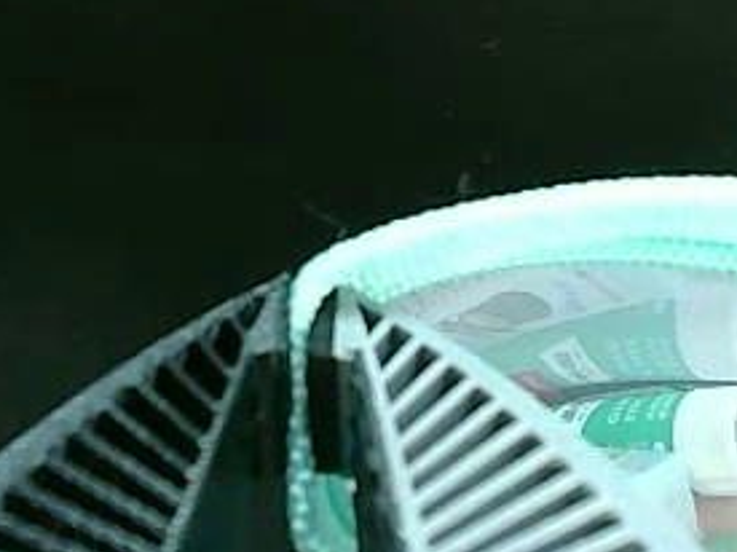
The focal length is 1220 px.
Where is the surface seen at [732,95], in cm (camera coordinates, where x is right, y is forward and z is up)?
(8.2, 26.9, 4.0)

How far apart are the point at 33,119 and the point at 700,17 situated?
14.8 centimetres

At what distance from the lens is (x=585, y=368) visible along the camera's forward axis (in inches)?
7.05

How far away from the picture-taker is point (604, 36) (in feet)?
0.875

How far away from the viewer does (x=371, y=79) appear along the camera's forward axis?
0.262m

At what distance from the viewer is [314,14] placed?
0.261 meters

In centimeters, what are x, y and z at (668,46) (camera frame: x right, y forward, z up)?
(6.7, 26.8, 5.1)

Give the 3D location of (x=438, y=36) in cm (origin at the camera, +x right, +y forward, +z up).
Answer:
(1.5, 26.3, 5.2)

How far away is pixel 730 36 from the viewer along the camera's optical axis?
26.9 centimetres

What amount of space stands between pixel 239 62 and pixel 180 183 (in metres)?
0.029

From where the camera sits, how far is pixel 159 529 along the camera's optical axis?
10.0 centimetres

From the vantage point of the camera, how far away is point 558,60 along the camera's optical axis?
26.6 cm

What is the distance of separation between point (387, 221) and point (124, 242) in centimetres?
5.5

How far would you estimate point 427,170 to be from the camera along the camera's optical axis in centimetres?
26.3

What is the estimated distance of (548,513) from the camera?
98mm

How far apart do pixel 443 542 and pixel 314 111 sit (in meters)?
0.175

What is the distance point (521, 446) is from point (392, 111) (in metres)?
0.164
